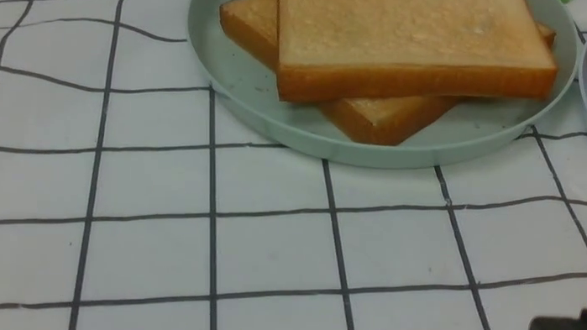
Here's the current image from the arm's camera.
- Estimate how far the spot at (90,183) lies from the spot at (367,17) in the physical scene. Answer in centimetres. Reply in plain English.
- They're about 13.9 centimeters apart.
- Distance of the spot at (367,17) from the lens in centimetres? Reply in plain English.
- It's 33.6 centimeters away.
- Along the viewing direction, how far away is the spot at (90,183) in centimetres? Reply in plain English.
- 30.4 centimeters from the camera.
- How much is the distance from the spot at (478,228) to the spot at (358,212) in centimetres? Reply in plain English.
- 4.7 centimeters
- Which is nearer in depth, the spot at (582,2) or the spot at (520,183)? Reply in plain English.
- The spot at (520,183) is closer.
